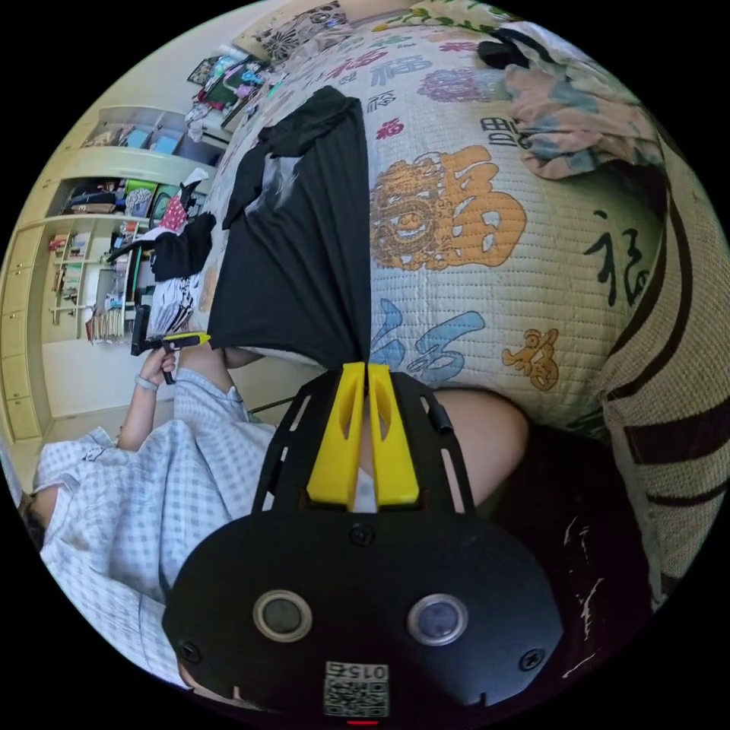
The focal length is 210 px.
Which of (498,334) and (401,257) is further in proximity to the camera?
(401,257)

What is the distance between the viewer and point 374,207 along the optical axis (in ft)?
0.687

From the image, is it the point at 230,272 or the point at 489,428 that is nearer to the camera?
the point at 489,428

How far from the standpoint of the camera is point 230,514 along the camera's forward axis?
7.23 inches

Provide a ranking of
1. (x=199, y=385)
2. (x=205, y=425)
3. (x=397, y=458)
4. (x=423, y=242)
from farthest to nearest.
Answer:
(x=199, y=385) → (x=205, y=425) → (x=423, y=242) → (x=397, y=458)

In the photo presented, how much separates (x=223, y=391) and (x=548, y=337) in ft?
1.873

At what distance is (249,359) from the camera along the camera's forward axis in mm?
654

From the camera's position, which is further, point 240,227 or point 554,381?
point 240,227

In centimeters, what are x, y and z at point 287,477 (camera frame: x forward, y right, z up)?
(6.2, -2.6, -3.5)

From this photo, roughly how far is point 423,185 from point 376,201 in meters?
0.058

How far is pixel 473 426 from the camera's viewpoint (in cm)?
15.5

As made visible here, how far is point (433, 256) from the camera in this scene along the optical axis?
186 millimetres

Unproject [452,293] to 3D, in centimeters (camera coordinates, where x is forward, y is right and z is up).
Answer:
(17.8, 7.8, 7.1)

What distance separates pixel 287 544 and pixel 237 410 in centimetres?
46.3

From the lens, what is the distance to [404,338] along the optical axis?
0.215 metres

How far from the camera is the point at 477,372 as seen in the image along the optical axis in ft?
0.582

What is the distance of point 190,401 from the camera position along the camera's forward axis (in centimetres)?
37.5

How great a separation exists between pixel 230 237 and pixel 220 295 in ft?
0.472

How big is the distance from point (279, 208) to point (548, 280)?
39.8 centimetres

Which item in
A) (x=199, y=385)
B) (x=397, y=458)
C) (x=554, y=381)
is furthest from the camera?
(x=199, y=385)

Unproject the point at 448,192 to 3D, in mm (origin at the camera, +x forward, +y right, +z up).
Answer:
(165, 84, 183)

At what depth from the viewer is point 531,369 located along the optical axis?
152 millimetres

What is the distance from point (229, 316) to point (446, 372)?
45.4 cm
